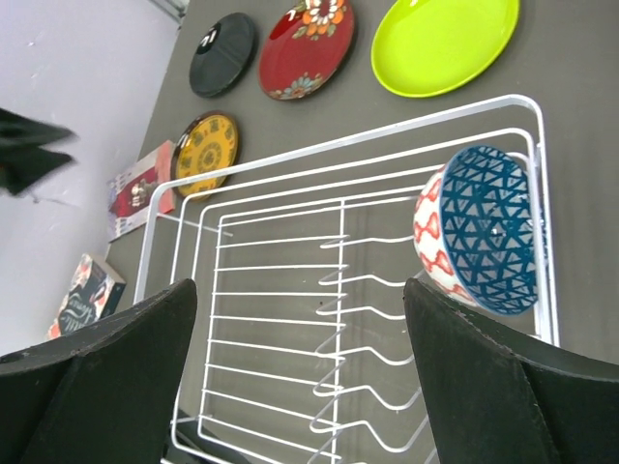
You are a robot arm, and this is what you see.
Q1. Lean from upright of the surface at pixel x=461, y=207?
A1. 36°

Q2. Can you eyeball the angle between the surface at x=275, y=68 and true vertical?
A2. 77°

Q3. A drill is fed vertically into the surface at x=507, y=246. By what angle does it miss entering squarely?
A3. 4°

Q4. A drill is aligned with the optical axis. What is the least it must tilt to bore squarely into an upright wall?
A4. 52°

